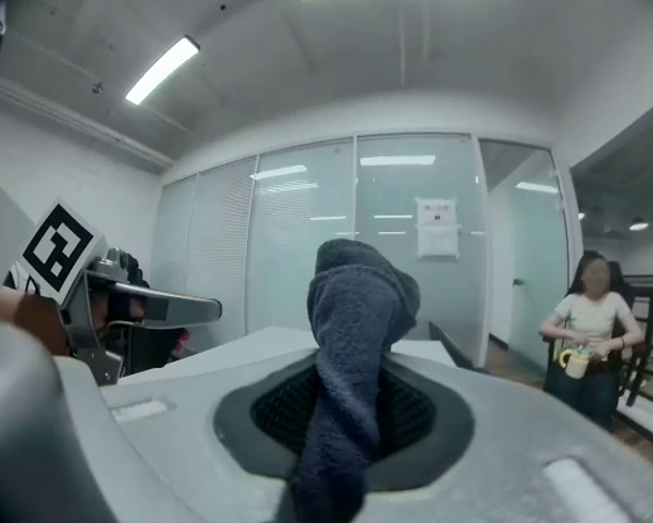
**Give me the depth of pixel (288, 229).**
The camera is 1.8 metres from pixel (288, 229).

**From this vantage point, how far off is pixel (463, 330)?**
Its depth is about 1.3 metres.

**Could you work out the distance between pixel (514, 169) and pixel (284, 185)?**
Around 2.3 metres.

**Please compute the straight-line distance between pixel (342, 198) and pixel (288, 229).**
Approximately 0.6 metres.

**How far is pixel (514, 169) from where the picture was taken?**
Estimated at 1.2 metres.

